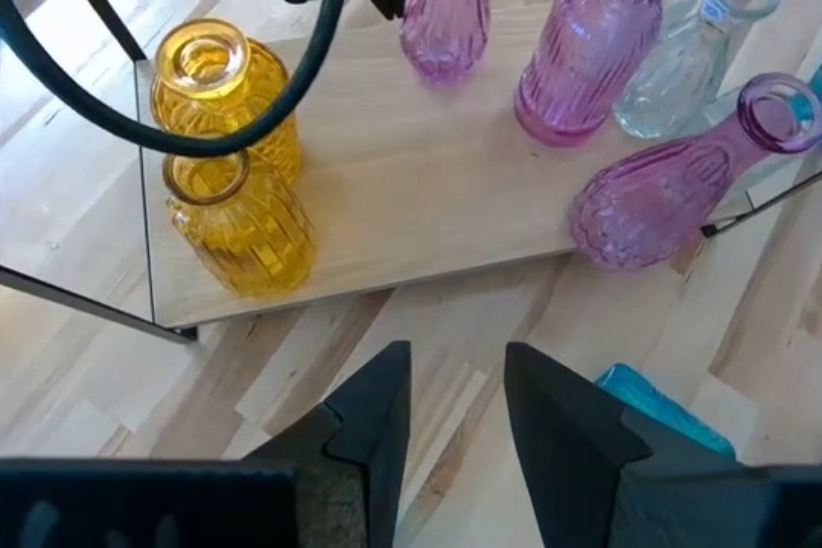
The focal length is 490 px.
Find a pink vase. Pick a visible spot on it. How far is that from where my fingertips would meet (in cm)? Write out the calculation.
Where the fingertips would meet: at (466, 364), depth ≈ 11.0 cm
Pink vase: at (646, 204), depth ≈ 26.6 cm
Ahead = object depth - fingertip depth = 26.6 - 11.0 = 15.6 cm
Right of the fingertips ≈ 11.2 cm
Down from the fingertips ≈ -5.9 cm
Straight-line distance = √(ahead² + right² + down²) = √(15.6² + 11.2² + (-5.9)²) = 20.1 cm
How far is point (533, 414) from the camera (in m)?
0.086
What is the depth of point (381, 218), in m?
0.323
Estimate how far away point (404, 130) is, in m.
0.342
